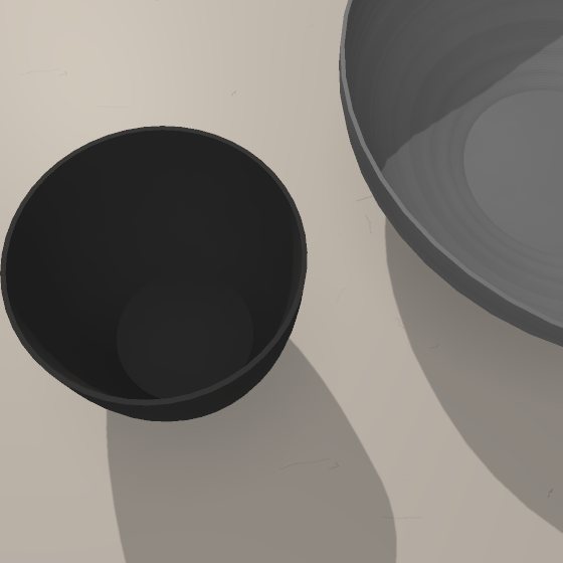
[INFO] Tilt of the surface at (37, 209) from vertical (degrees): 0 deg
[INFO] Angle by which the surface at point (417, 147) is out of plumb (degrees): 57 deg
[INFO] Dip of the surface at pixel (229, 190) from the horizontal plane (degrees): 85 deg
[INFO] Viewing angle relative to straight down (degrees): 22 deg
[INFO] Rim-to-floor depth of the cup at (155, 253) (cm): 9 cm
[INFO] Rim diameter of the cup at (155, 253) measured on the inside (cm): 9 cm
